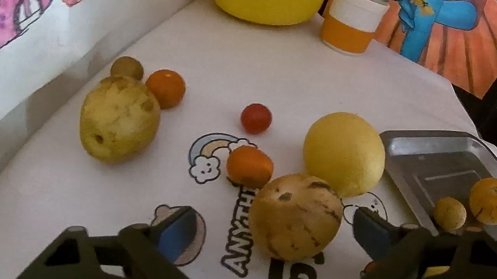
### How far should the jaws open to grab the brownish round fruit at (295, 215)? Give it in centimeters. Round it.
5 centimeters

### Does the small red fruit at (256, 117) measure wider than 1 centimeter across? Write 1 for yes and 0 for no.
1

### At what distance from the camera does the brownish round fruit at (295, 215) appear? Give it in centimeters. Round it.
14 centimeters

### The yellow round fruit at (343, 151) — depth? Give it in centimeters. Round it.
18 centimeters

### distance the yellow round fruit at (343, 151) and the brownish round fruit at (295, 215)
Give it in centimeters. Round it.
6 centimeters

